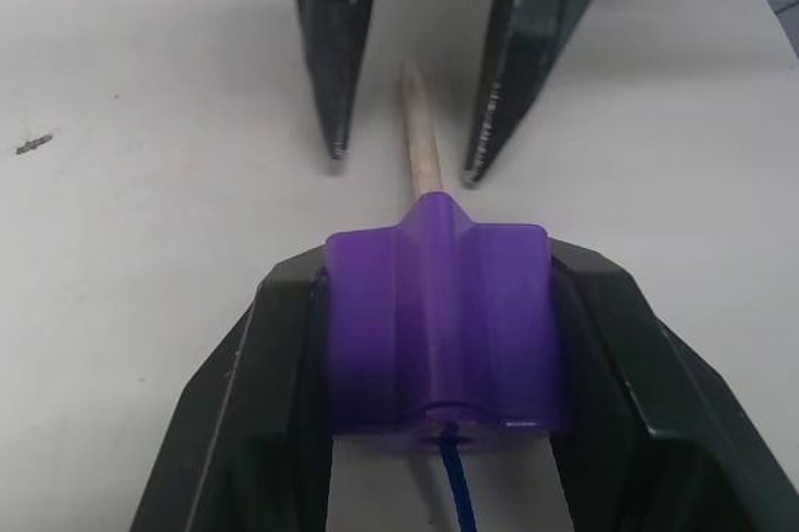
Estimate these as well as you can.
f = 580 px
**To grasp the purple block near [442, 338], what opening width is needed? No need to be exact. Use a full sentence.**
The breadth of the purple block near [442, 338] is about 3 cm.

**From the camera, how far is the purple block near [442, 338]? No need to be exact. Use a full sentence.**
The purple block near [442, 338] sits 7 cm from the camera.

